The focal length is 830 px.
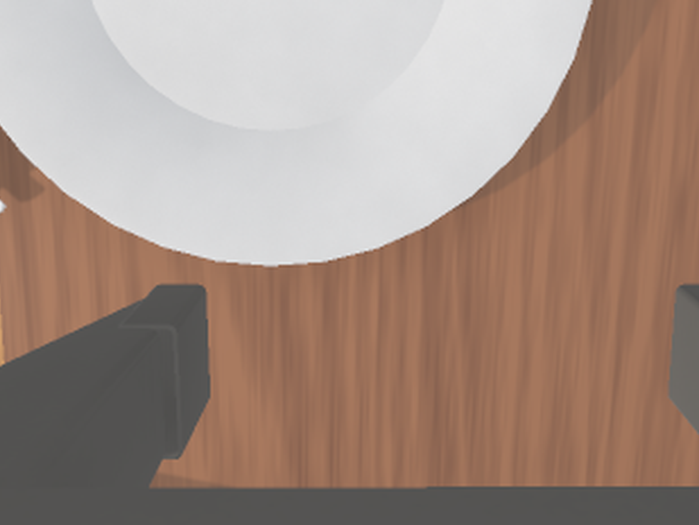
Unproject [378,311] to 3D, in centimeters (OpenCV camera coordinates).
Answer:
(1.2, 2.0, 33.9)

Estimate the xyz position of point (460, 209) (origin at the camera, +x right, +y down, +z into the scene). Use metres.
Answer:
(0.044, -0.021, 0.326)

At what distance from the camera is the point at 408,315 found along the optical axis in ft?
1.113

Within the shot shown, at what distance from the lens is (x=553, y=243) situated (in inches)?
12.87

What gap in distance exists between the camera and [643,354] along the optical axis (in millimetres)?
337

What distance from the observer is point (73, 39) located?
31.0 cm

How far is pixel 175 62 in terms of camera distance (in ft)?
1.028

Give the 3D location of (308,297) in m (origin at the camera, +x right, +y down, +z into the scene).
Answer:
(-0.016, 0.014, 0.340)

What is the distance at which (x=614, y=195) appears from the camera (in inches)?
12.60

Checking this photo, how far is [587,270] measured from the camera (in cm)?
32.9

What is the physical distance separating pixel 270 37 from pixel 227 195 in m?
0.062

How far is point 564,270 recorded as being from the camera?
33.0 cm

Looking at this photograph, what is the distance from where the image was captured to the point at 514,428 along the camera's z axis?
0.350 metres
